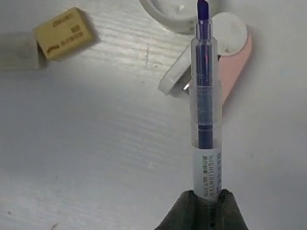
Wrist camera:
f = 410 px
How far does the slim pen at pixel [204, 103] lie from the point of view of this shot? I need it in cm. about 12.6 cm
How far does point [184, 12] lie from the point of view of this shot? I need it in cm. about 27.5 cm
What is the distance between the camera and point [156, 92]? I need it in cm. about 28.1 cm
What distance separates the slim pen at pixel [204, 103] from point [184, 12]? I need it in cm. about 16.1 cm
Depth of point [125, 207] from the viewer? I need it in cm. about 29.0 cm
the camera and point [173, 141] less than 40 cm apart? yes
